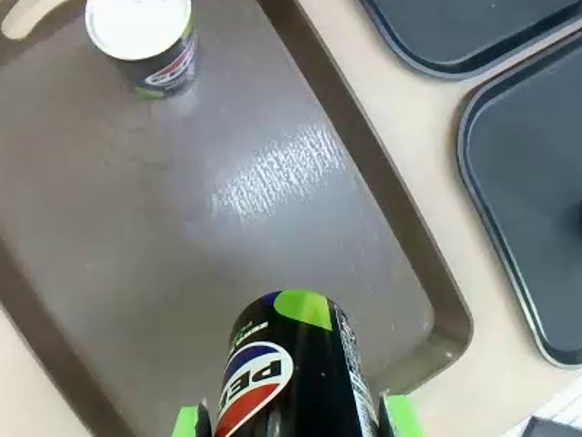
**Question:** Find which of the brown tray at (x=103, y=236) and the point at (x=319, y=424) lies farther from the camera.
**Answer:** the brown tray at (x=103, y=236)

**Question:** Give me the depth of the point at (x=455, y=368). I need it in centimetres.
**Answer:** 41.0 cm

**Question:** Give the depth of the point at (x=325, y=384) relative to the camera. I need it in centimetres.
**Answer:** 13.7 cm

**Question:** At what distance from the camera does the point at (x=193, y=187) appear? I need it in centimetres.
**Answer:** 36.4 cm

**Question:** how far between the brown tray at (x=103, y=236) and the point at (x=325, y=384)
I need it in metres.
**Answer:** 0.265 m

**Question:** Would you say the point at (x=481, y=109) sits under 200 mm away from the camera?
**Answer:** no

